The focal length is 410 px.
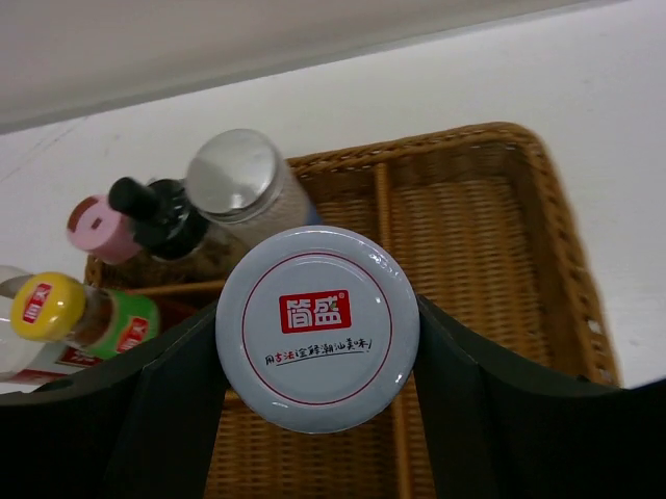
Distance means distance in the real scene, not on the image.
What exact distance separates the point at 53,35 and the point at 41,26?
0.044 ft

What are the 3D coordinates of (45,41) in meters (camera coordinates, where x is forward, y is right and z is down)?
(0.480, -0.344, -0.252)

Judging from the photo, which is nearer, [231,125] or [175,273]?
[175,273]

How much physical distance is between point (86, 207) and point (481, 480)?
33.3 centimetres

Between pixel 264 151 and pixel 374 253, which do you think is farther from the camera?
pixel 264 151

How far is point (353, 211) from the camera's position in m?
0.375

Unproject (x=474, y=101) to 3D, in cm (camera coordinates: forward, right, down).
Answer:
(39.4, 13.5, -14.7)

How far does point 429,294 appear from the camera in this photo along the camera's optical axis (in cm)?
33.3

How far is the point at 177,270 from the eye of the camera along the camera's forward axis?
32.5 centimetres

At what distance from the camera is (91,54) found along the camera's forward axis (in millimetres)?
498

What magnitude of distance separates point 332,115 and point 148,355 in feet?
1.252

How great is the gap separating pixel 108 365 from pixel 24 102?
673 mm

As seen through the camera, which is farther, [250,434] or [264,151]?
[250,434]

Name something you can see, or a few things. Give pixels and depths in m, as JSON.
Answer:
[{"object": "silver-lidded jar", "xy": [234, 177], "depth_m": 0.236}, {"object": "white-lidded jar", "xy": [317, 327], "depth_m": 0.122}, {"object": "wicker tray", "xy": [562, 208], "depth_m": 0.277}]

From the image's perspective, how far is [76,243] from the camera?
30.4 centimetres

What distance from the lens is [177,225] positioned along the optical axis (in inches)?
11.25

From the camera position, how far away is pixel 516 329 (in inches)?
12.05

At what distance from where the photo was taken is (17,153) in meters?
0.552
